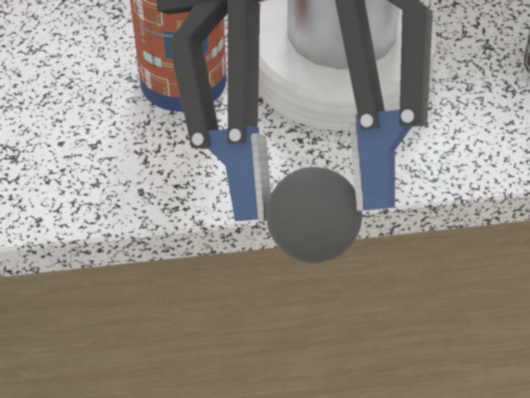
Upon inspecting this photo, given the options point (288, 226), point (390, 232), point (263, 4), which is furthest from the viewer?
point (263, 4)

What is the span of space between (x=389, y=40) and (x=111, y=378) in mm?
1045

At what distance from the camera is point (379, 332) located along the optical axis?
182.4cm

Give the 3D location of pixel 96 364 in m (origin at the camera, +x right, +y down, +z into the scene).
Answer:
(-0.242, 0.237, 1.793)

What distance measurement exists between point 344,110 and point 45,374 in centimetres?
106.2

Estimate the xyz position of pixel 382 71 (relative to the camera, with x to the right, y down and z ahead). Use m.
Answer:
(0.079, -0.086, 0.842)

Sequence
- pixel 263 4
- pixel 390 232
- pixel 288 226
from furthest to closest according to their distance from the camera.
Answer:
pixel 263 4 → pixel 390 232 → pixel 288 226

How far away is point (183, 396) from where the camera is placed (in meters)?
1.759

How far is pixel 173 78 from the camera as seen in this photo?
84.3cm

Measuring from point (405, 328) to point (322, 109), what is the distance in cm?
103.5

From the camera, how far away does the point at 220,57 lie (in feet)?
2.796

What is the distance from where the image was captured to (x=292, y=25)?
2.770 feet

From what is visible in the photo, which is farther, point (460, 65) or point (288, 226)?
point (460, 65)

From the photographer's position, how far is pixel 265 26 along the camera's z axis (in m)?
0.871

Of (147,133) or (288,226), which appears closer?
(288,226)

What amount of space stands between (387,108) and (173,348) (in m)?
1.027

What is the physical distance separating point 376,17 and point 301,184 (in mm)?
383

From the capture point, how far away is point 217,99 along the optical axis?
2.872 ft

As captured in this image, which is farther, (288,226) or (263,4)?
(263,4)

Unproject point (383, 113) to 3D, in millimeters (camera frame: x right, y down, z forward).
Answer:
(43, -31, 453)

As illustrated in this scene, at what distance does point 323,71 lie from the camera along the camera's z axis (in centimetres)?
84.3

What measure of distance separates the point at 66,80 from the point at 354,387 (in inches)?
38.65

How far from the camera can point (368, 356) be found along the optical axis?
179.8 centimetres
